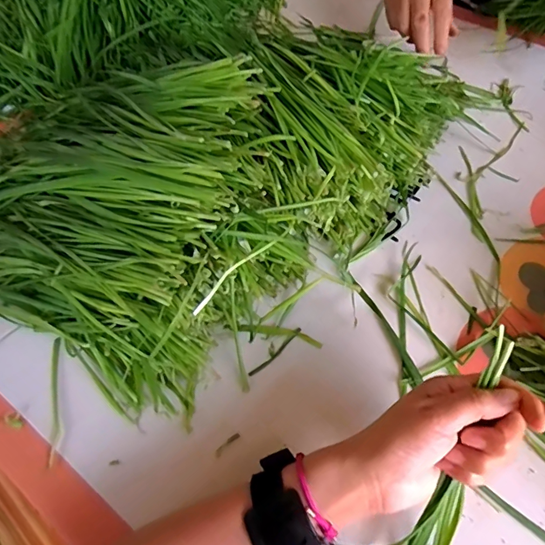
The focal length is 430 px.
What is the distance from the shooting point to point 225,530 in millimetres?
254

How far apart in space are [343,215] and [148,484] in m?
0.27

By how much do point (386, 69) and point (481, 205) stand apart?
176 millimetres

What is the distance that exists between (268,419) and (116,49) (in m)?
0.49

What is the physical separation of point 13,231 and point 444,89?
50.7 centimetres

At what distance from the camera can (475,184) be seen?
0.45 metres

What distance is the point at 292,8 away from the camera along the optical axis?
0.65 meters

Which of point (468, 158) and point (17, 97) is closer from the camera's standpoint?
point (468, 158)

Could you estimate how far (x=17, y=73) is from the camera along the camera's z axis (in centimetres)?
52.7

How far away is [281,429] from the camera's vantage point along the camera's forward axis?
33.3 cm

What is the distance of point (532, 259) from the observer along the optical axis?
396mm

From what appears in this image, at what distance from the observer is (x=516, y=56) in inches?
21.95

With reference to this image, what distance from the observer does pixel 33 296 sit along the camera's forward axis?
0.39 meters

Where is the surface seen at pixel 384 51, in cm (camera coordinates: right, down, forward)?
(12.0, -23.5, 44.6)

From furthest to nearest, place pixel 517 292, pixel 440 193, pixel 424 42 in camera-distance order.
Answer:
pixel 424 42
pixel 440 193
pixel 517 292

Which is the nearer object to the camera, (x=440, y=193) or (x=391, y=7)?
(x=440, y=193)

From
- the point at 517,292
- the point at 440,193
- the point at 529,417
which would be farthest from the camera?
the point at 440,193

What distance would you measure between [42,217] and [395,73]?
37.6 centimetres

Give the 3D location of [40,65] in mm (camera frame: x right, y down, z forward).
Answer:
(-285, -256, 534)

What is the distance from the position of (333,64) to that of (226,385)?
350 millimetres

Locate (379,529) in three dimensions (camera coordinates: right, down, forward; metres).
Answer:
(0.075, 0.180, 0.296)

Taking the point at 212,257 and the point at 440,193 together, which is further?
the point at 440,193

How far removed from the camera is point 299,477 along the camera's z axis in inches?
10.31
